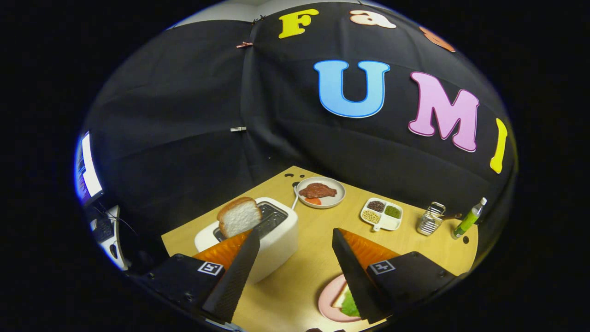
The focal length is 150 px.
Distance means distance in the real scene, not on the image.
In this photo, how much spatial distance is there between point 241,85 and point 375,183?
3.286 feet

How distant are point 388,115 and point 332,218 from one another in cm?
50.6

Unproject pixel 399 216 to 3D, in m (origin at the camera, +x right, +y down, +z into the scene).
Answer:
(0.367, 0.188, 0.444)

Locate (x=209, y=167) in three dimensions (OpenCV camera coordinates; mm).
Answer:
(-539, -35, 790)

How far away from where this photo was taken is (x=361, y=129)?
23.13 inches

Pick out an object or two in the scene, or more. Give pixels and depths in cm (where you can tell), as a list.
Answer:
- lit screen (88, 168)
- bread slice (341, 298)
- small metal rack (429, 219)
- green bottle (468, 219)
- white toaster (277, 240): 24.1 cm
- round plate (337, 199): 57.9 cm

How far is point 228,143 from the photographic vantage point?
84.5 centimetres

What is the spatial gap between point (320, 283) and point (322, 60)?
0.94m

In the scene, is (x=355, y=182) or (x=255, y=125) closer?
(x=355, y=182)

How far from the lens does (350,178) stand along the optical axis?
0.72 m

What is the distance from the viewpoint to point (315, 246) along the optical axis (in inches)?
14.74

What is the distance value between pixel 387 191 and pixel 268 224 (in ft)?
1.96

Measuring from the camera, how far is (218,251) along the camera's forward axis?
0.302ft

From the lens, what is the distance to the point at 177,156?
0.62m

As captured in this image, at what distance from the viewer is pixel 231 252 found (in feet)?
0.31

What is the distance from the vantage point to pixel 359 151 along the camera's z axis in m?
0.64

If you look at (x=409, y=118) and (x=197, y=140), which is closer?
(x=409, y=118)

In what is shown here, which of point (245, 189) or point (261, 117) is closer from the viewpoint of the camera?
point (261, 117)
